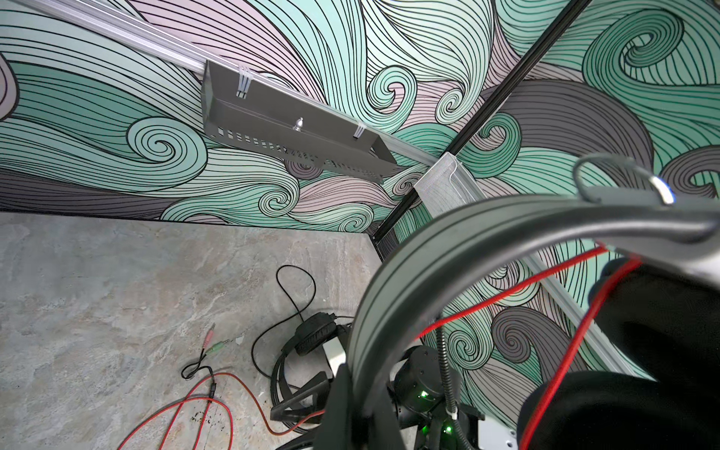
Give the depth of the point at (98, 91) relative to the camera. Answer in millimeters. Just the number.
425
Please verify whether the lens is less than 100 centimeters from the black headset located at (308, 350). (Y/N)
Y
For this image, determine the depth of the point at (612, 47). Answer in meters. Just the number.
0.586
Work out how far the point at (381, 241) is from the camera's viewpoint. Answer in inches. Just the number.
43.6
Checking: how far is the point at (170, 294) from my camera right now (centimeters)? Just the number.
53.5
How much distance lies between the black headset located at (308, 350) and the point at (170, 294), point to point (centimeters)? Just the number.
31.5
